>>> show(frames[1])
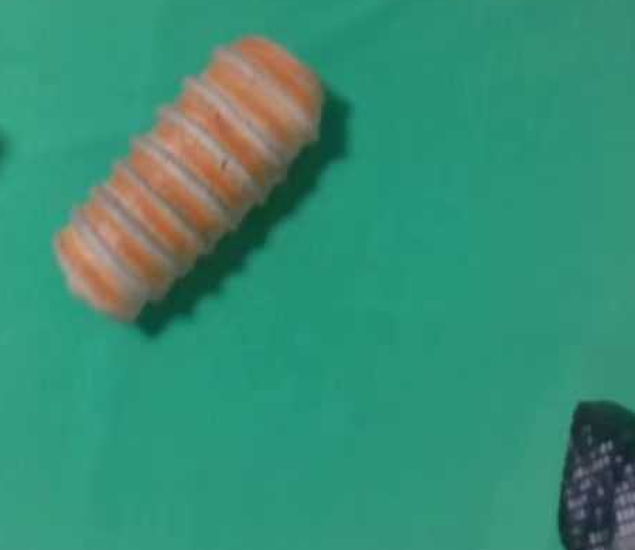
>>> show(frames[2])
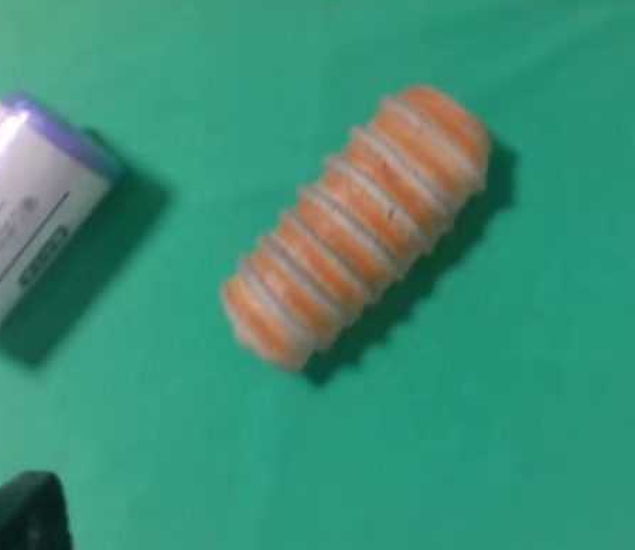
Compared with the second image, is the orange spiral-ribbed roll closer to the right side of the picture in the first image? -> no
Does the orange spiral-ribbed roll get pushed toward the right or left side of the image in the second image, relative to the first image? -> right
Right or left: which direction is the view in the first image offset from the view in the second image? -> right
